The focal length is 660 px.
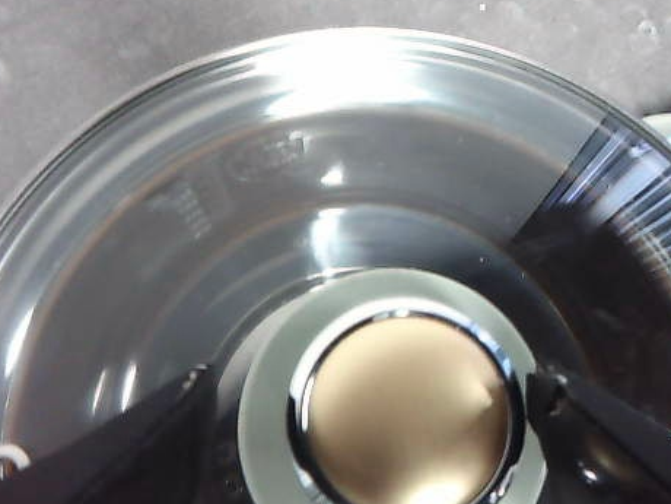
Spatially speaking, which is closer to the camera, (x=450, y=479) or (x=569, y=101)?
(x=450, y=479)

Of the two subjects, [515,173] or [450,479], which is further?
[515,173]

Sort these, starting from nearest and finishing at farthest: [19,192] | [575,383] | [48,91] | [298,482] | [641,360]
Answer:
[575,383] < [298,482] < [19,192] < [641,360] < [48,91]

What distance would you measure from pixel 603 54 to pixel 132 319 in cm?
29.7

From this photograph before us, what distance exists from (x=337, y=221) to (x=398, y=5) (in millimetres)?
191

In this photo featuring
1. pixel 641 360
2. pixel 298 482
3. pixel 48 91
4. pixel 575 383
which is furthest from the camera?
pixel 48 91

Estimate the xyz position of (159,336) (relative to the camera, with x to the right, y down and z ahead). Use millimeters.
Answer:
(-60, 29, 233)

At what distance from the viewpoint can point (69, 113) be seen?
35.9cm

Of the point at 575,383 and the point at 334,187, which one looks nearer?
the point at 575,383

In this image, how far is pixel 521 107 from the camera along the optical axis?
0.711ft

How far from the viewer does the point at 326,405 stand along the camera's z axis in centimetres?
12.9

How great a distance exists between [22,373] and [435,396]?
0.13 m

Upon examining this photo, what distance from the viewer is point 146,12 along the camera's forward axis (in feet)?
1.24

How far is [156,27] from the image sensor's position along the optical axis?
1.225 feet

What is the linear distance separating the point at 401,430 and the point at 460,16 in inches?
12.17

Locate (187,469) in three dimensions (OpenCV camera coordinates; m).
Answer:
(-0.025, 0.037, 0.114)

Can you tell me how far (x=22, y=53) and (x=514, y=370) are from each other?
1.110 ft

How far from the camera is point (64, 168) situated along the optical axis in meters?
0.20

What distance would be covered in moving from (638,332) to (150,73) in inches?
10.93

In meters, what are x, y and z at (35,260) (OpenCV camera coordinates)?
(-0.086, 0.002, 0.197)

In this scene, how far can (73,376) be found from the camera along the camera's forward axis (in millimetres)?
212

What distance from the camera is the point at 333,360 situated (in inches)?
5.17

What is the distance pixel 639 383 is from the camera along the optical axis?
223 millimetres
